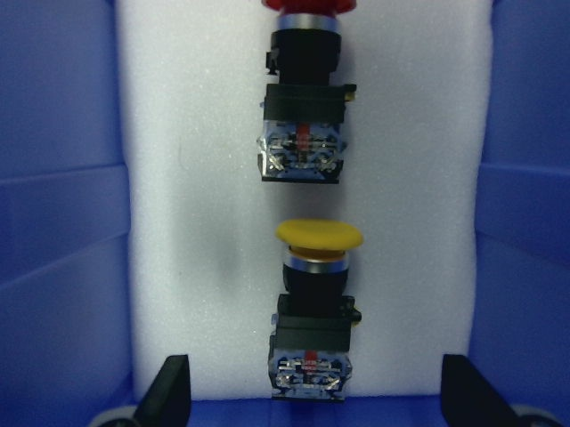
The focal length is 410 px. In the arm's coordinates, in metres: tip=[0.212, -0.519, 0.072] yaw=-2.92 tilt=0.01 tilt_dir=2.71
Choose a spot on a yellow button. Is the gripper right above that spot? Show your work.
Yellow button: at (319, 235)
Where the gripper would land: (316, 342)
Offset right in the image ≈ 0.002 m
Offset up in the image ≈ 0.047 m
Image right, in the arm's axes = (cos(yaw), sin(yaw)) = (cos(-2.92), sin(-2.92)) = (-0.976, -0.220)
Image up, in the arm's axes = (-sin(yaw), cos(yaw)) = (0.220, -0.976)
Move = offset right · image right + offset up · image up = 0.002 · (-0.976, -0.220) + 0.047 · (0.220, -0.976) = (0.008, -0.046) m
Goal = tip + move = (0.212, -0.519) + (0.008, -0.046) = (0.220, -0.565) m
Distance to move = √(0.008² + (-0.046)²) = 0.047 m
Lined up (within 0.02 m)? 0.047 ≥ 0.02, so no
